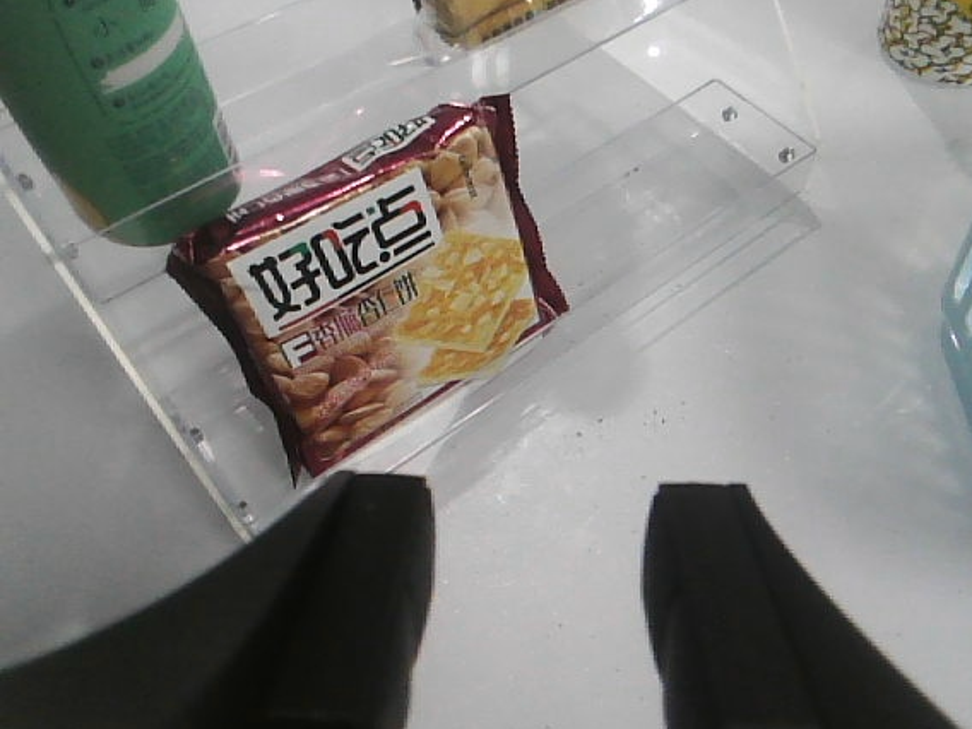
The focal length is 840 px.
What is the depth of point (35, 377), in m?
0.41
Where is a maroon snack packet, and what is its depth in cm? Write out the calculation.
Position in the image: (379, 281)
Endpoints: (240, 362), (521, 196)
Size in the image = sqrt((521 - 240)^2 + (362 - 196)^2) = 326 px
True size: about 13.3 cm
Depth = focal length * true size / size in the image = 840 * 13.3 / 326 = 34.3 cm
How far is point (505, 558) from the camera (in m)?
0.36
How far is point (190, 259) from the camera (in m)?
0.30
